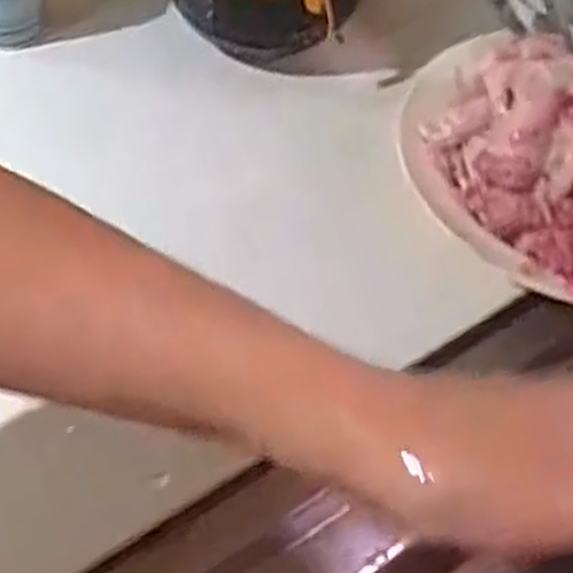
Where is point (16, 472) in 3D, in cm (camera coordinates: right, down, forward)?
(-13.6, 9.4, 42.4)

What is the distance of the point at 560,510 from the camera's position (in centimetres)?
24.1

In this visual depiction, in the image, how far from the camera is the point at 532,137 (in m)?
0.517

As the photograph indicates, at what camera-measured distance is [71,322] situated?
265 millimetres

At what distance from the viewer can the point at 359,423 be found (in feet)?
0.836

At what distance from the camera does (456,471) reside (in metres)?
0.249

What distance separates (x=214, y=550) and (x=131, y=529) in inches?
1.91

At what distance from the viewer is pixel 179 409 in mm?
268

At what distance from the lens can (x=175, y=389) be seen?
26.6 cm

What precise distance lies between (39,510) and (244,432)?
198 mm

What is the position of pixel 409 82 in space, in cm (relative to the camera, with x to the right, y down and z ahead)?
(7.7, -13.1, 63.0)

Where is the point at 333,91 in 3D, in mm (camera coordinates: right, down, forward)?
(27, -126, 622)

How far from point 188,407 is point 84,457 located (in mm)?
190

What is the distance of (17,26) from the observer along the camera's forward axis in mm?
608

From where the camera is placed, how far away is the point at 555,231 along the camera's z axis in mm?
532

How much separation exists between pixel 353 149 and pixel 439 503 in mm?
358
